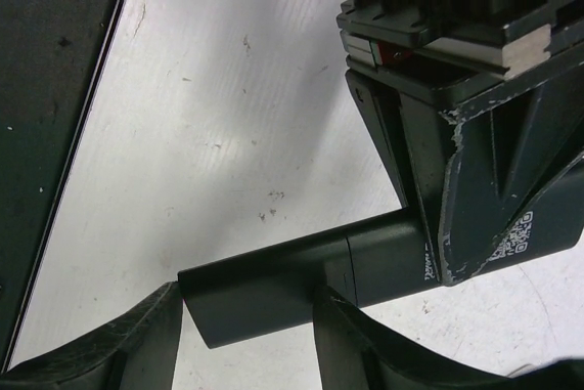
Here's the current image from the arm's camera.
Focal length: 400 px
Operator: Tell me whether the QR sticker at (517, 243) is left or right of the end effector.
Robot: Right!
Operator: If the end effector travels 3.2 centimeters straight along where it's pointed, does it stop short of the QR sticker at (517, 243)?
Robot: no
